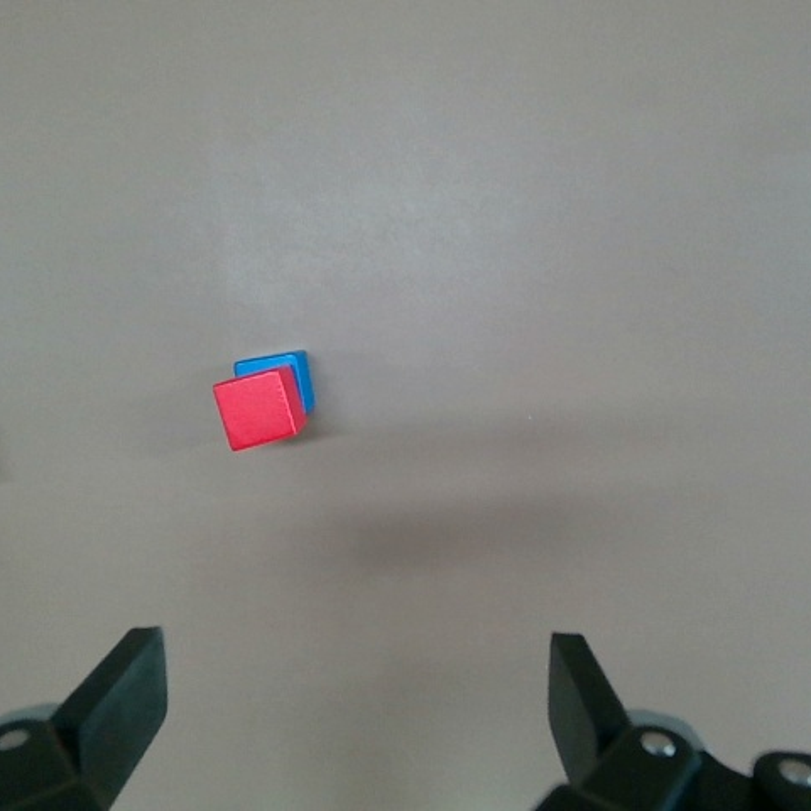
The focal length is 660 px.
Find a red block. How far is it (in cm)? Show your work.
Position in the image: (261, 409)
Edges: (252, 375), (269, 441)
Size in pixels = √((269 - 252)² + (441 - 375)²) = 68 px
Physical size ≈ 4.7 cm
Distance = focal length × physical size / size in pixels = 660 × 4.7 / 68 = 45.6 cm
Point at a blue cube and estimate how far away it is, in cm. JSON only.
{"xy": [288, 359], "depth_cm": 50.6}
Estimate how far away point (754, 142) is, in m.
0.526
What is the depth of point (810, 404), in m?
0.556
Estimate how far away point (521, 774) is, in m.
0.605
